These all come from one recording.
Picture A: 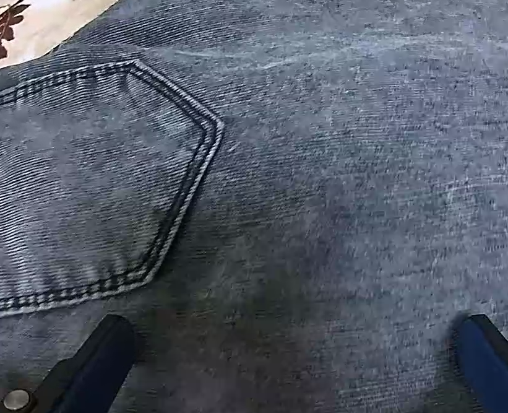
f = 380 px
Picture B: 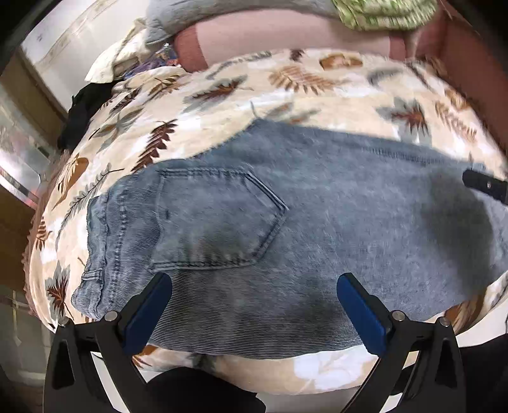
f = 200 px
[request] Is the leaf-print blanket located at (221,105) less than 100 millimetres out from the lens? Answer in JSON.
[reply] {"result": false}
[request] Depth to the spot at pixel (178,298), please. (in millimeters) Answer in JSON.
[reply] {"result_mm": 145}
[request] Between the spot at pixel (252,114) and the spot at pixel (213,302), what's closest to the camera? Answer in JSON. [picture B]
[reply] {"result": "spot at pixel (213,302)"}
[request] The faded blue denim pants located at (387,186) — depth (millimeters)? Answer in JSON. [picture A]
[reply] {"result_mm": 116}
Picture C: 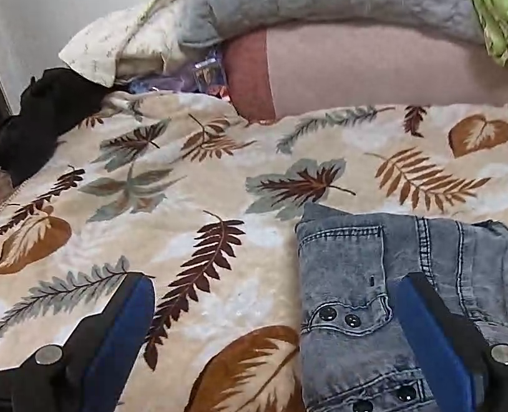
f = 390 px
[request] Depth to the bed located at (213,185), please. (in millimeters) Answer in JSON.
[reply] {"result_mm": 585}
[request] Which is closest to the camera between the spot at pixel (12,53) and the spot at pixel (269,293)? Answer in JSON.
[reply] {"result": "spot at pixel (269,293)"}
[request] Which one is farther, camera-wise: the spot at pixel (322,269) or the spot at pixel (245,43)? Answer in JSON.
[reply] {"result": "spot at pixel (245,43)"}
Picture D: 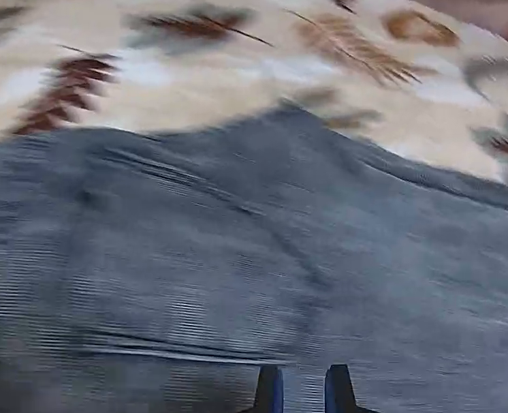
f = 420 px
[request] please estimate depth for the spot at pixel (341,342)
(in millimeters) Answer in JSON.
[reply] {"result_mm": 203}
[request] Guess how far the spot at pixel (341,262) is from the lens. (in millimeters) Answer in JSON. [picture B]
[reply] {"result_mm": 153}
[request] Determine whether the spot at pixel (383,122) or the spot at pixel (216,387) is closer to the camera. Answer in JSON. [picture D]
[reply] {"result": "spot at pixel (216,387)"}
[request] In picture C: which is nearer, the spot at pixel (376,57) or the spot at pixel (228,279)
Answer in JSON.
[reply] {"result": "spot at pixel (228,279)"}
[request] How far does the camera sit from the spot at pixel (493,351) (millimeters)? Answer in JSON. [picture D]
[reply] {"result_mm": 219}
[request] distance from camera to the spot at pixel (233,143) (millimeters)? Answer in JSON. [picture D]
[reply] {"result_mm": 281}
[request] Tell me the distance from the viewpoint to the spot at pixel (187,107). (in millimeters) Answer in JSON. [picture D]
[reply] {"result_mm": 336}
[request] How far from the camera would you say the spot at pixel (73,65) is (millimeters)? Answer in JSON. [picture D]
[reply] {"result_mm": 352}
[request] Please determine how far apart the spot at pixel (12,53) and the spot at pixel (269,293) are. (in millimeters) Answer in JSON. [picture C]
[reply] {"result_mm": 1273}
